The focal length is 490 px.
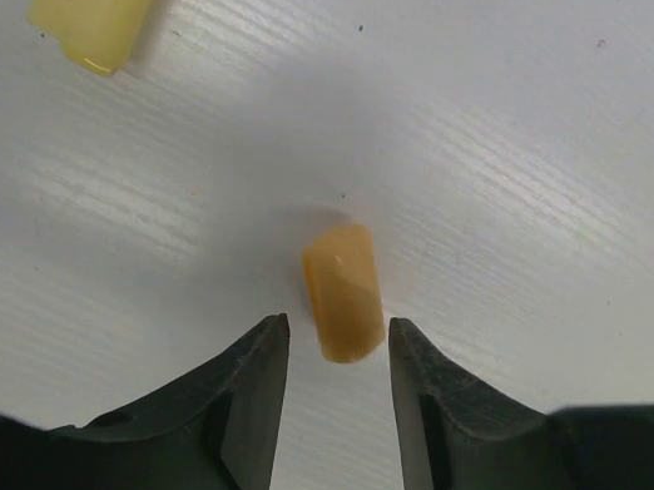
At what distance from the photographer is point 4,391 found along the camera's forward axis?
6.67 inches

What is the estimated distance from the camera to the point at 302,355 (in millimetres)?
175

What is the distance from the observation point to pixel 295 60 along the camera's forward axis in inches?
5.81

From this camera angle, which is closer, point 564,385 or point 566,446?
point 566,446

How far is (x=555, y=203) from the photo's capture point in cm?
16.7

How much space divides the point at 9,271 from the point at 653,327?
9.14 inches

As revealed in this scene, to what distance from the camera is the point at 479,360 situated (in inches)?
7.17

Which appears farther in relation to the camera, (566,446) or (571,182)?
(571,182)

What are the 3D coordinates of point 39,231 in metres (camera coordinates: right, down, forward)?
(-0.088, -0.004, 0.156)

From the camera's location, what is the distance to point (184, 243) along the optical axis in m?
0.160

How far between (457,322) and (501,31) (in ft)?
0.320

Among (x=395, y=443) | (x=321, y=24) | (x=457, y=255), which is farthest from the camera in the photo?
(x=395, y=443)

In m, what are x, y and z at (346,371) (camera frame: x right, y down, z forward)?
(0.007, 0.047, 0.179)

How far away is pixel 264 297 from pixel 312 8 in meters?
0.090

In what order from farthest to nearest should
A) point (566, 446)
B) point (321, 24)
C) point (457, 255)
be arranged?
1. point (457, 255)
2. point (321, 24)
3. point (566, 446)

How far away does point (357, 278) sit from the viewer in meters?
0.153

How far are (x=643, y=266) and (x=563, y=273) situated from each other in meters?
0.033

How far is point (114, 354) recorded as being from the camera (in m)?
0.169

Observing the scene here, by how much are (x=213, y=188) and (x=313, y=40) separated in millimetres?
53

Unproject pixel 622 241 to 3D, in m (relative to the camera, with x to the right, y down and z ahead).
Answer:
(0.108, -0.002, 0.173)

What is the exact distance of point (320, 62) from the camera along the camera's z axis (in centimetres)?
14.8

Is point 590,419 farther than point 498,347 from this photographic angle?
No

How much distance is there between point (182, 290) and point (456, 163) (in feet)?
0.327
